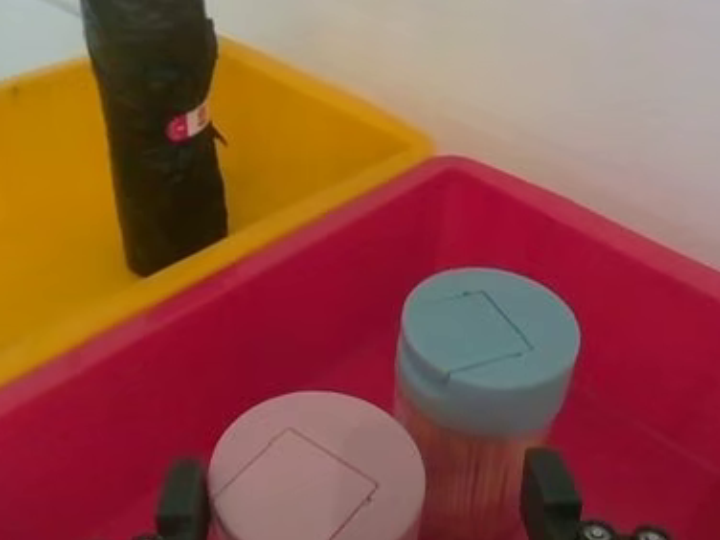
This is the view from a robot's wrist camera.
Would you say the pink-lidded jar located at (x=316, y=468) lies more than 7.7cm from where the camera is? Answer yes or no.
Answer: yes
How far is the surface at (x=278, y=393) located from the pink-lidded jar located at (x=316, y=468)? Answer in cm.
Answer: around 12.2cm
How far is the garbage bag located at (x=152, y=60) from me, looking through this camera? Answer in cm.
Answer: around 27.9cm
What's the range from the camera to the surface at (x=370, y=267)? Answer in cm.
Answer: around 29.6cm
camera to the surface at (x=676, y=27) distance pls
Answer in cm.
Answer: around 30.0cm
